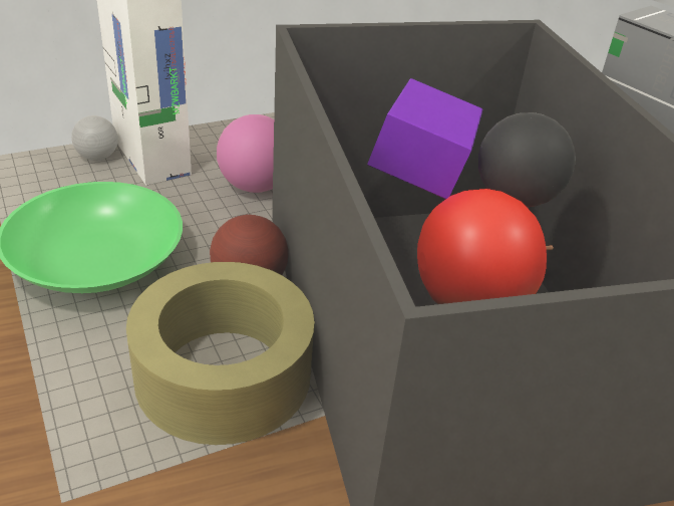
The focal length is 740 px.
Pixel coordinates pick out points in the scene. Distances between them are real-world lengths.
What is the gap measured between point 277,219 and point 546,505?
294mm

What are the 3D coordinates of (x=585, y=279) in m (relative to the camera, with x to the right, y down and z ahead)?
(0.173, 0.018, 0.517)

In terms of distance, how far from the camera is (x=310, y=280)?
0.471m

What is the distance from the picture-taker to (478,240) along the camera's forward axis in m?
0.397

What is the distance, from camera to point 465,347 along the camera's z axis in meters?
0.304

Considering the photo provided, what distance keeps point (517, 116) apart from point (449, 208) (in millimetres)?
73

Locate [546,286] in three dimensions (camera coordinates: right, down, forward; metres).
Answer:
(0.161, 0.026, 0.571)

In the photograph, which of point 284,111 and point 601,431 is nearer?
point 601,431

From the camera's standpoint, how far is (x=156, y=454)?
0.431 m

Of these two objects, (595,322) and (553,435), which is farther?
(553,435)

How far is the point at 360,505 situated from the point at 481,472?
2.66 inches

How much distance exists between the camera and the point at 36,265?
54.4 cm

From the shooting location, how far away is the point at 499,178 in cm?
43.3

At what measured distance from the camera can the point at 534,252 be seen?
1.323 ft

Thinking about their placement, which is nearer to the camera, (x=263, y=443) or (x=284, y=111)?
(x=263, y=443)

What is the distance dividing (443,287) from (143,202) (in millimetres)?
287

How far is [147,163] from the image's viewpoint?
0.637 meters
